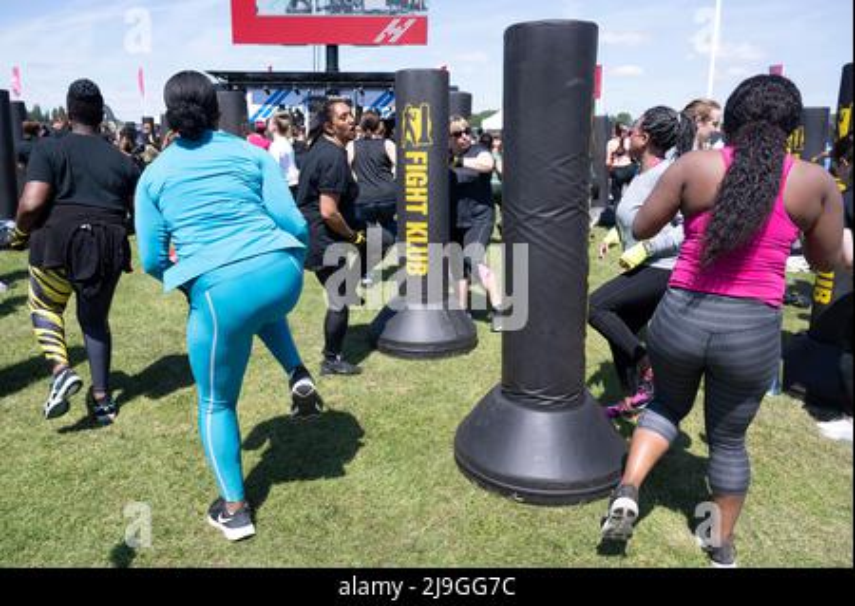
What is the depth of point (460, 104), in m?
8.62
